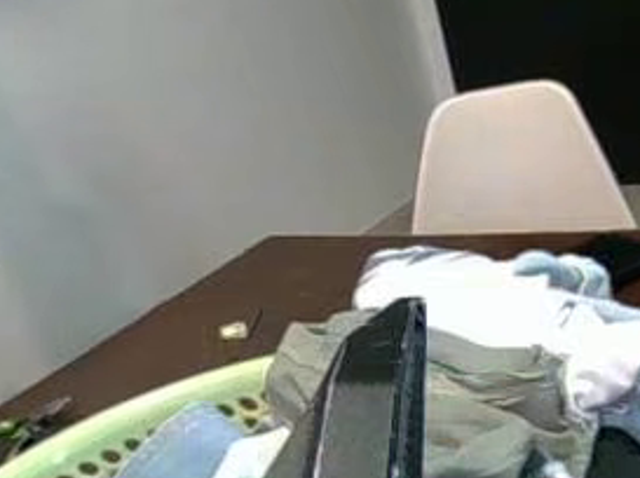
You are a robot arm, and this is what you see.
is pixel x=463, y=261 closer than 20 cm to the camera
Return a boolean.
False
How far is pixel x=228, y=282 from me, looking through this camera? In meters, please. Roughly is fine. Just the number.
0.92
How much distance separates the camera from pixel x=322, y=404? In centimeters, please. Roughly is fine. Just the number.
9
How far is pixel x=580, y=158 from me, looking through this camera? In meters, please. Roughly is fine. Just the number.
1.15
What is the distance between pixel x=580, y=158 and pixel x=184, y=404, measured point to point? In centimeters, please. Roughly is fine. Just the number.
80
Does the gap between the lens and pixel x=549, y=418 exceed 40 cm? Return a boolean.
False
